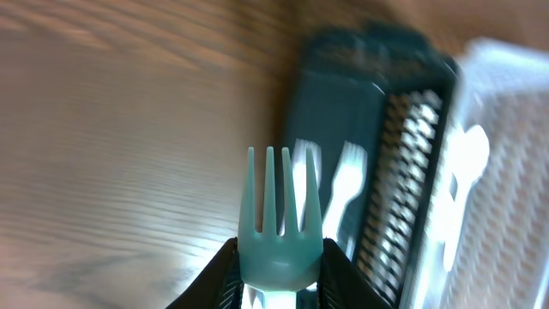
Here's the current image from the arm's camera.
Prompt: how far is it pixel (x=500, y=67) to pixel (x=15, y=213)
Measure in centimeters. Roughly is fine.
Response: 50 centimeters

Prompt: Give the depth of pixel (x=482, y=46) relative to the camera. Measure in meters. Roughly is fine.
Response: 0.30 meters

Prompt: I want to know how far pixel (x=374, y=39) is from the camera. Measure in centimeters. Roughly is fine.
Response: 27 centimeters

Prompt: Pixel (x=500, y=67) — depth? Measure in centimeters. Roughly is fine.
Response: 31 centimeters

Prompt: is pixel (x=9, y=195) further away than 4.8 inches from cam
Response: yes

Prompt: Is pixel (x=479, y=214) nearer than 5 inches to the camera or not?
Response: no

